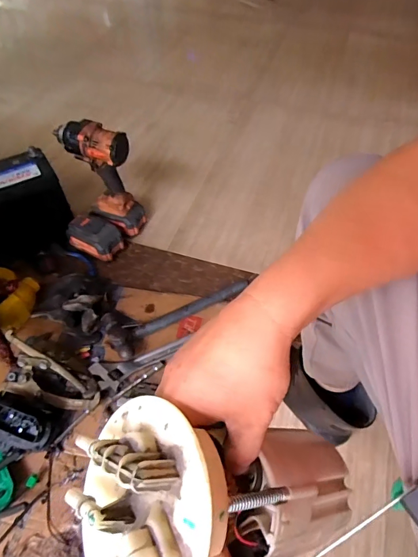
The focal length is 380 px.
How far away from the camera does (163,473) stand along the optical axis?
0.676 feet

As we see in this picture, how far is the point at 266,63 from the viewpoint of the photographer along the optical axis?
1.81 m

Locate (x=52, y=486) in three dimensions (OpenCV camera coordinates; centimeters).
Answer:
(-27.0, 35.9, 65.5)

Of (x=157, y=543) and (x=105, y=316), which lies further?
(x=105, y=316)

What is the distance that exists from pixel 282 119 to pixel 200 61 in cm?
57.4

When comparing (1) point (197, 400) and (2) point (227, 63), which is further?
(2) point (227, 63)

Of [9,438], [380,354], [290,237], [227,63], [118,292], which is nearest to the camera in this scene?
[380,354]

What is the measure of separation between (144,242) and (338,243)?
0.81 metres

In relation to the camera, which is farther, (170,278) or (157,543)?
(170,278)

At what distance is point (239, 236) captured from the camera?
1.03 meters

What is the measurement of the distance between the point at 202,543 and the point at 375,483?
57.2cm

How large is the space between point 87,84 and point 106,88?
106mm

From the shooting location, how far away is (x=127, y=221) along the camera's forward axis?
3.196ft

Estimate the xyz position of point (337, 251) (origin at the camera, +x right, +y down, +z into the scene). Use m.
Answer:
(0.083, -0.018, 0.244)

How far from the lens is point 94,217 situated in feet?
3.13

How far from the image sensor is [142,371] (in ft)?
2.52

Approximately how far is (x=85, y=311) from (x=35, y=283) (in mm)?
169

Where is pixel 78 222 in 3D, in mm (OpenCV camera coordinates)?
(-327, -139, 950)

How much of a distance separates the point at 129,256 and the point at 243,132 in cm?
69.2

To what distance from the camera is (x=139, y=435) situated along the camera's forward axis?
230 millimetres

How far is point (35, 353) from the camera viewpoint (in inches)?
28.14

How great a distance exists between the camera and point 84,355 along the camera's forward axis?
2.608 feet

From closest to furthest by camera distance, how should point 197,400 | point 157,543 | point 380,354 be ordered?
point 157,543
point 197,400
point 380,354
